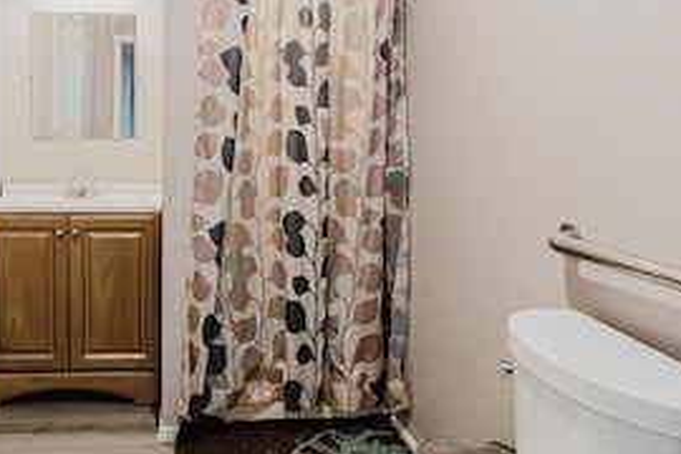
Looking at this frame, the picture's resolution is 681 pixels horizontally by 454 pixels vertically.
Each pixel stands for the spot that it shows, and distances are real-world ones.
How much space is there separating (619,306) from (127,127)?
7.92ft

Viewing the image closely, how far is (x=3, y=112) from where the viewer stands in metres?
3.07

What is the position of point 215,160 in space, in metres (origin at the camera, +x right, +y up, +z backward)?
(-0.47, 0.25, -2.47)

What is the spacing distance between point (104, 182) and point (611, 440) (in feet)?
8.68

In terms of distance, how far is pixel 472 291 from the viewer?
82.9 inches

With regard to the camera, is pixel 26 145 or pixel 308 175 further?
pixel 26 145

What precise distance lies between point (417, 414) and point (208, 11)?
64.2 inches

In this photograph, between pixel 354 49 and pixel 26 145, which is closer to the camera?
pixel 354 49

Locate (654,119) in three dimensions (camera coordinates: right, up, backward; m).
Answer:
(0.53, 0.20, -1.33)

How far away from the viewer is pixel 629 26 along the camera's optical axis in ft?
4.52

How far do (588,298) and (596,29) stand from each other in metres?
0.55

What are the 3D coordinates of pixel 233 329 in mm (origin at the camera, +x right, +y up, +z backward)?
(-427, -382, -2642)

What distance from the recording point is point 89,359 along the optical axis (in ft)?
9.00

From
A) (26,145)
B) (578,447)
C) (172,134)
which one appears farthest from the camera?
(26,145)

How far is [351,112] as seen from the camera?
2603 millimetres

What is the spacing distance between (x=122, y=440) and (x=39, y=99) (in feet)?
5.40

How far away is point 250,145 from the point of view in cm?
256

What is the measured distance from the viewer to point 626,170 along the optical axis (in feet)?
4.63

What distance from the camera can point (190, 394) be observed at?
2.57m

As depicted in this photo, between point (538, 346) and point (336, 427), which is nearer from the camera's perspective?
point (538, 346)

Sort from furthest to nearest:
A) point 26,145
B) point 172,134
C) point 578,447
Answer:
point 26,145, point 172,134, point 578,447

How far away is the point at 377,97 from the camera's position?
260cm

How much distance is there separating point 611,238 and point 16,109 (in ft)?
8.85
